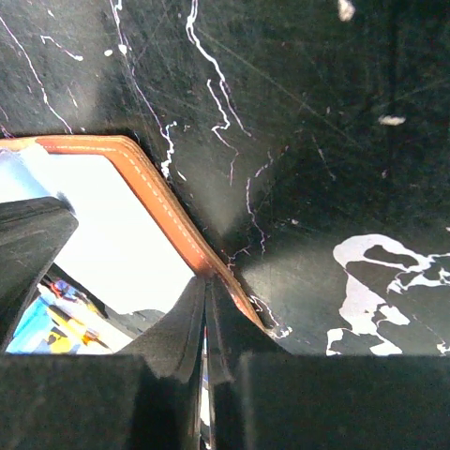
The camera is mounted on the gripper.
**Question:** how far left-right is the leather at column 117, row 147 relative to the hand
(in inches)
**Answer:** Left: 1 inch.

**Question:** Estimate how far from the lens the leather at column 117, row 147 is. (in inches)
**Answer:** 4 inches.

